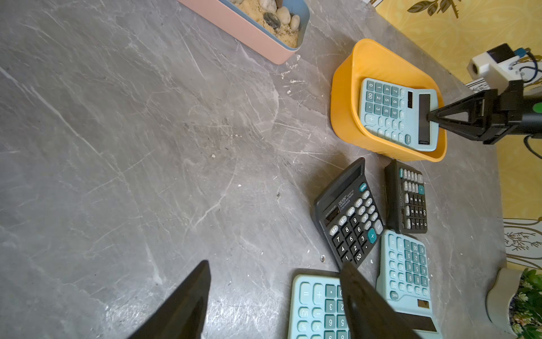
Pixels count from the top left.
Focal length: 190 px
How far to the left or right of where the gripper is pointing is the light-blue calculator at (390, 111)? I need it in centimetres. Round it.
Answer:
My estimate is 23 centimetres to the right.
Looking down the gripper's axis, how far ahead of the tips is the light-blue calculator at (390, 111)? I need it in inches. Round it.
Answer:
Roughly 12 inches ahead of the tips.
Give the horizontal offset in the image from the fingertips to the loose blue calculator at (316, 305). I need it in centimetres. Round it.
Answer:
Approximately 6 centimetres to the right.
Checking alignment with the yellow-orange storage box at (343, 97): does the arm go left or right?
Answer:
Going by the photo, right.
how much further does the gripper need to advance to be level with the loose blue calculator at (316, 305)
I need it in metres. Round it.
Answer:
Approx. 0.09 metres.
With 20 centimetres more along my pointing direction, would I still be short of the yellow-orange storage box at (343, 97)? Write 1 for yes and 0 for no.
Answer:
1
